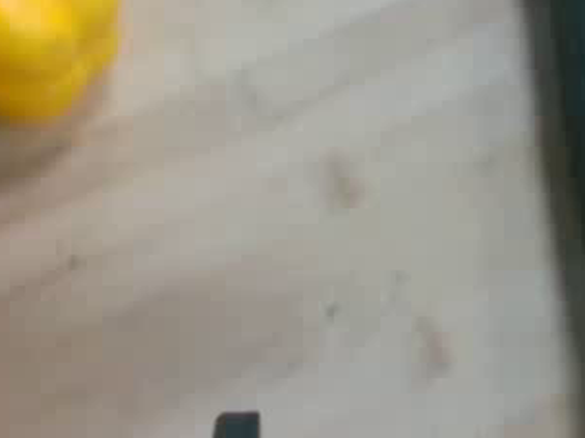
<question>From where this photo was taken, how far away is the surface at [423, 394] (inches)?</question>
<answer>It's 16 in away.</answer>
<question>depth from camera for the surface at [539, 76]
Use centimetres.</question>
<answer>About 44 cm.</answer>
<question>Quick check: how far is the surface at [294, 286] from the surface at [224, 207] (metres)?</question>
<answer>Around 0.04 m, point to point.</answer>
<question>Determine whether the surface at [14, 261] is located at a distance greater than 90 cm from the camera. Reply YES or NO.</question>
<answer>NO</answer>
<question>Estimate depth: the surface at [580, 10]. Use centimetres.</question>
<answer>The camera is 42 cm from the surface at [580, 10].</answer>
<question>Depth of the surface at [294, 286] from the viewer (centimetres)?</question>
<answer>I'd estimate 42 cm.</answer>
